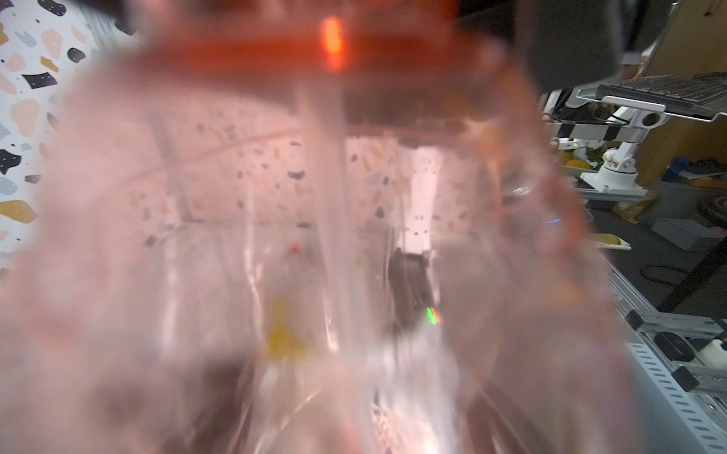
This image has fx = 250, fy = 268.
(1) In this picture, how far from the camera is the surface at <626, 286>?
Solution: Approx. 60.1 centimetres.
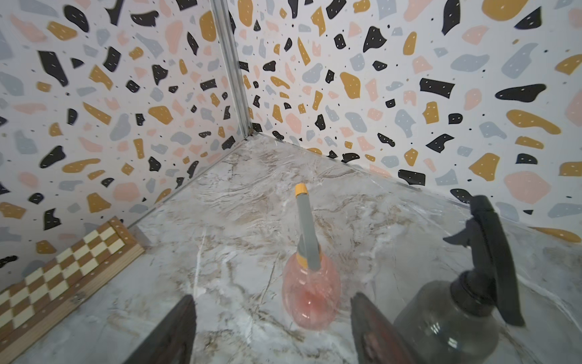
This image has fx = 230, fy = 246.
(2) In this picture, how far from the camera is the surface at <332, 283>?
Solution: Approx. 30.7 centimetres.
